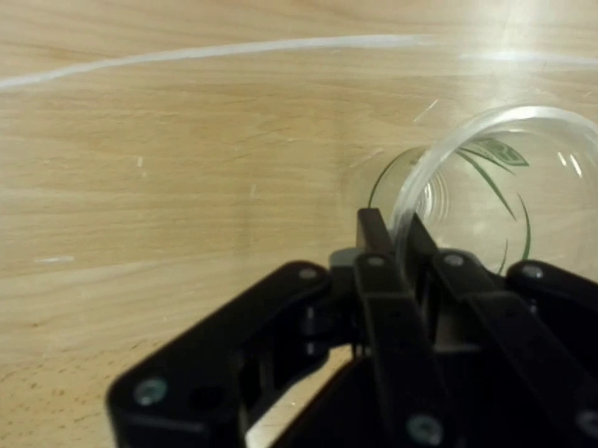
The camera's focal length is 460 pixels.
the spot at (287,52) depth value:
23 cm
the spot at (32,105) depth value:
21 cm
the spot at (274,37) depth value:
23 cm
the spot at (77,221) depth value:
23 cm
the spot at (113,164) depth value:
23 cm
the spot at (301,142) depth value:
24 cm
